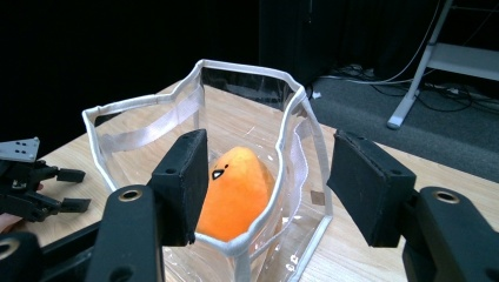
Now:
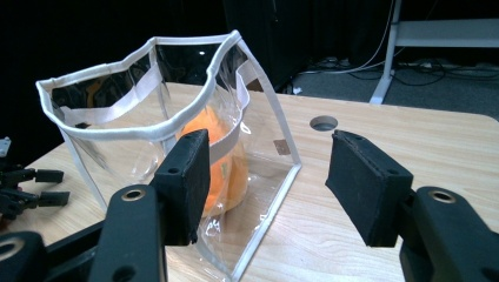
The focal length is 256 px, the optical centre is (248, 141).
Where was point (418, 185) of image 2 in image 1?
hidden
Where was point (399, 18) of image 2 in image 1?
[437, 38]
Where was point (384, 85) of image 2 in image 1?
[406, 104]
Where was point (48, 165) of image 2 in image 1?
[69, 158]
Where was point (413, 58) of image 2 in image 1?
[441, 80]
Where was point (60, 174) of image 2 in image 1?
[81, 175]
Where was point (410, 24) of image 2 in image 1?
[446, 47]
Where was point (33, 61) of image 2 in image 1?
[58, 32]
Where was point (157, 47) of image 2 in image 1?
[203, 69]
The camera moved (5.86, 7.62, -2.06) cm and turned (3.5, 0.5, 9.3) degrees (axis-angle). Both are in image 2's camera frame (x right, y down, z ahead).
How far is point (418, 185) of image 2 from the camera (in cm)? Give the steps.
In image 1: hidden, so can't triangulate
Estimated depth ~ 33.1 cm
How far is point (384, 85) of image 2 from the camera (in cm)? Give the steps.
In image 1: (406, 104)
Lens distortion: small
Without the rotation = (406, 104) rotated by (-3.5, -0.5, -9.3) degrees = (395, 96)
Parallax in x = 395 - 384 = 11 px
Pixels from centre = 395 - 248 = 147 px
Depth = (focal length * move right - pixels from centre * move ahead) / parallax = (256 * 5.86 - 147 * (-2.06)) / 11 = (1500.16 - (-302.82)) / 11 = 1802.98 / 11 = 163.9 cm
